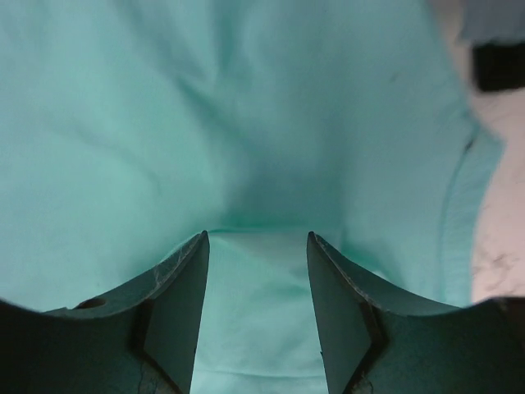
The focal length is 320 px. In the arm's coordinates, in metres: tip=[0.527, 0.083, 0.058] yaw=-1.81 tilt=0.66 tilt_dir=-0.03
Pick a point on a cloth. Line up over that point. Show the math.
Cloth: pixel (259, 123)
Spot straight below the gripper: (266, 221)
Offset right in the picture: about -0.003 m
Offset up in the picture: about 0.054 m
Picture right, in the arm's axes = (cos(yaw), sin(yaw)) = (cos(-1.81), sin(-1.81)) = (-0.237, -0.972)
Picture up, in the arm's axes = (-sin(yaw), cos(yaw)) = (0.972, -0.237)
Move = offset right * picture right + offset up * picture up = -0.003 * (-0.237, -0.972) + 0.054 * (0.972, -0.237) = (0.053, -0.010) m
Goal = tip + move = (0.527, 0.083) + (0.053, -0.010) = (0.580, 0.073) m
Distance to move = sqrt(0.053^2 + (-0.010)^2) = 0.054 m
Lined up already (within 0.02 m)? 0.054 >= 0.02, so no
